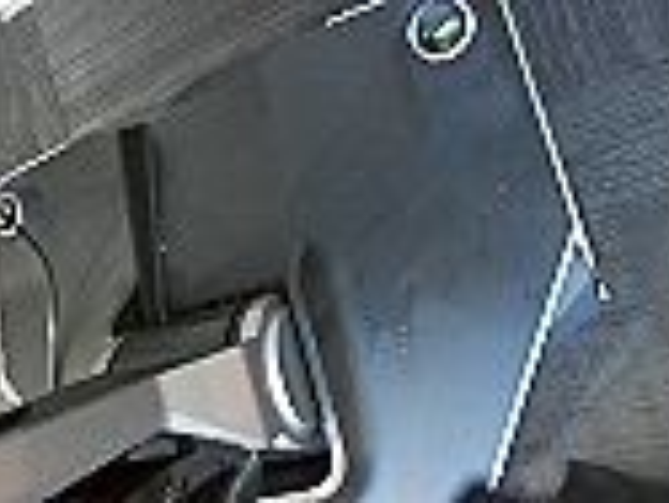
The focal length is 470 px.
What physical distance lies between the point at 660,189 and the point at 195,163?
58.1 cm

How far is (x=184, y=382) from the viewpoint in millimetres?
289

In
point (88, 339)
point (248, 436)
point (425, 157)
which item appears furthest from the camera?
point (88, 339)

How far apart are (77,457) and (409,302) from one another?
10.45 inches

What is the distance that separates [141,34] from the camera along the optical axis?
824 millimetres

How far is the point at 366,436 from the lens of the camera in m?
0.400

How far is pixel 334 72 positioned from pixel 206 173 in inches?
7.28

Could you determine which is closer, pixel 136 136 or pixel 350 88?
pixel 350 88

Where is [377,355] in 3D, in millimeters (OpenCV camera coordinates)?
(37, 91, 404)

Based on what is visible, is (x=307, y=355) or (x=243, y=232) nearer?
(x=307, y=355)

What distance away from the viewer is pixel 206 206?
1.691ft

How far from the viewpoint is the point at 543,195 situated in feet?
1.219

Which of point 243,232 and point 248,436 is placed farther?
point 243,232

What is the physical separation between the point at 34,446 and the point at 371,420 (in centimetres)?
26.5

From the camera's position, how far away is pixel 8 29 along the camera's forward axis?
36.67 inches

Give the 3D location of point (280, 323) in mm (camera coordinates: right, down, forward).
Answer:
(-43, 59, 378)

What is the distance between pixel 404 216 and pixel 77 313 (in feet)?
1.260

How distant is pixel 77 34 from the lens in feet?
2.866

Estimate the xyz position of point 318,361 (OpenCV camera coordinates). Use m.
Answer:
(-0.013, 0.092, 0.392)

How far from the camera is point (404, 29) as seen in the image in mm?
417

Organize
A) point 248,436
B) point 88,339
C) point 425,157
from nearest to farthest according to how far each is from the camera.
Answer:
point 248,436, point 425,157, point 88,339

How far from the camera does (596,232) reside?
2.030 feet

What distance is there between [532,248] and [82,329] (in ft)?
1.551
